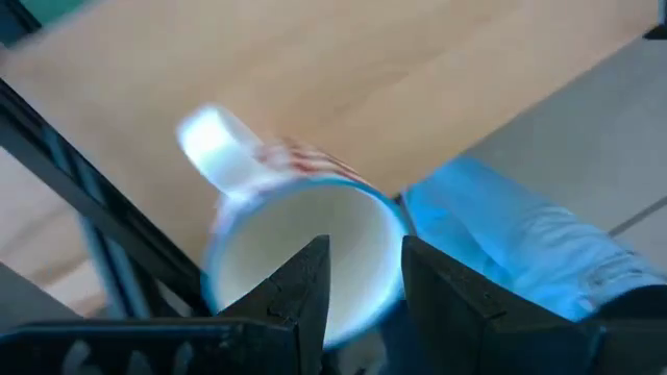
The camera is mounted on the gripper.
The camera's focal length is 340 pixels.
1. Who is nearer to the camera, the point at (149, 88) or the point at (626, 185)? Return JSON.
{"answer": "point at (149, 88)"}
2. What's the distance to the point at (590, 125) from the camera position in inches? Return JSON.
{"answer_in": 48.7}
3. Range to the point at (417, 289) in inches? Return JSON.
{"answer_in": 3.5}
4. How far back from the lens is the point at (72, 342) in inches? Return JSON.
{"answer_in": 1.4}
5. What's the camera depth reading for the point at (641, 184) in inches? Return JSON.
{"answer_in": 57.1}
